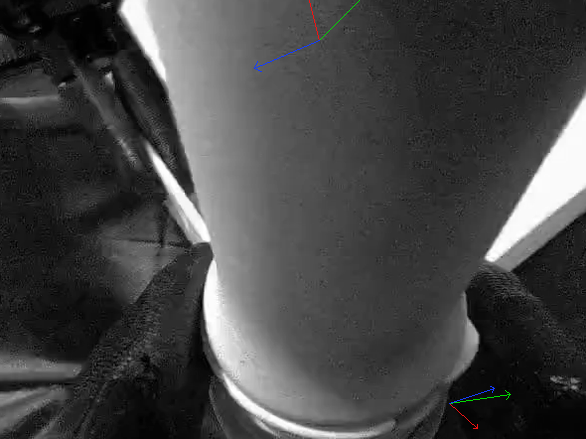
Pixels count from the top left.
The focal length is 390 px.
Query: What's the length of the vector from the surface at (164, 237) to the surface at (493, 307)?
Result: 13.1 centimetres
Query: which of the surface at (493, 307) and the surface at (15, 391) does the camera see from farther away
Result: The surface at (15, 391)
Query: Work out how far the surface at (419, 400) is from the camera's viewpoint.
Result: 7.0 centimetres
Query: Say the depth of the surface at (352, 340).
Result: 6.0 centimetres
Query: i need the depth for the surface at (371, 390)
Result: 6.7 centimetres
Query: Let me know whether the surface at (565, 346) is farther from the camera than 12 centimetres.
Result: No
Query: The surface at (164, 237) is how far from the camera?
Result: 16.5 centimetres
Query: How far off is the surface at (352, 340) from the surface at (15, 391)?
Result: 11.9 centimetres
